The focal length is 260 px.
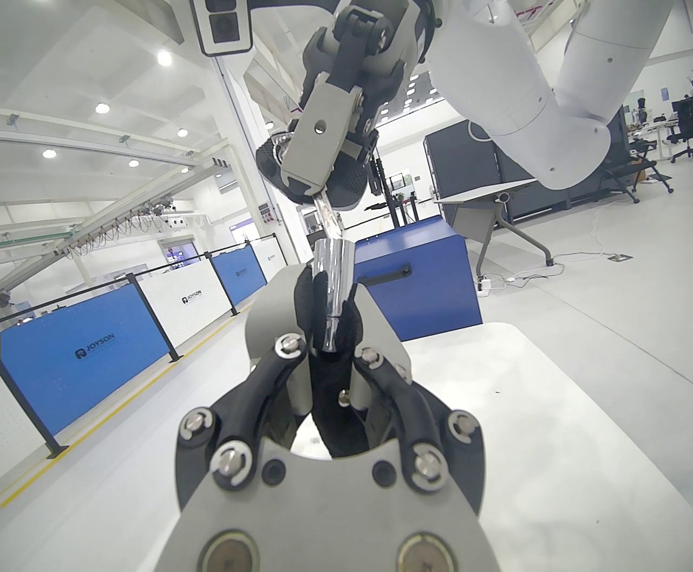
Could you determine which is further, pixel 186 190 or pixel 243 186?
pixel 186 190

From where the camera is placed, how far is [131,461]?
1586mm

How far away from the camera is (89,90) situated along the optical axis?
3291mm

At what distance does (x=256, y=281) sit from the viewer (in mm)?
5630

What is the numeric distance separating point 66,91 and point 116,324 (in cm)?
332.3

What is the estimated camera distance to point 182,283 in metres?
3.851

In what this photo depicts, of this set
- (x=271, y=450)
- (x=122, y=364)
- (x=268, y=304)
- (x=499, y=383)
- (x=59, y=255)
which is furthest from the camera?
(x=59, y=255)

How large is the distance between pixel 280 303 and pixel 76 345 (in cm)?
363.2

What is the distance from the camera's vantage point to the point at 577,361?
1141mm

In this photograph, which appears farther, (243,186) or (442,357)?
(243,186)

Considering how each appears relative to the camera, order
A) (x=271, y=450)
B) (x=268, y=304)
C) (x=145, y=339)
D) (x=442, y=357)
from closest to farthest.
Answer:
(x=271, y=450) → (x=268, y=304) → (x=442, y=357) → (x=145, y=339)

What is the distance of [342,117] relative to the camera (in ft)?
0.380

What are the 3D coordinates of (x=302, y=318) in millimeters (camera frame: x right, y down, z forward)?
(-12, 11, 108)

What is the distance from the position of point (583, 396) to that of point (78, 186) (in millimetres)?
7028

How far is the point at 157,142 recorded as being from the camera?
465.6 cm

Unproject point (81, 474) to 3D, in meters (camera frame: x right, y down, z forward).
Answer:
(-1.723, 1.266, 1.605)

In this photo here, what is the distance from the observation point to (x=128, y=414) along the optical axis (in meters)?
2.288

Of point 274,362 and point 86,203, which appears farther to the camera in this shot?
point 86,203

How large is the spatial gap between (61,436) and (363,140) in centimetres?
352.5

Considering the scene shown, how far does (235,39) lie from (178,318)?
4.111m

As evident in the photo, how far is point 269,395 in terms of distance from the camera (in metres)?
0.079

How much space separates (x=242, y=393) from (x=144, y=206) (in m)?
6.796

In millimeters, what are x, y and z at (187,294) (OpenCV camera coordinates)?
(-2178, 61, 3883)
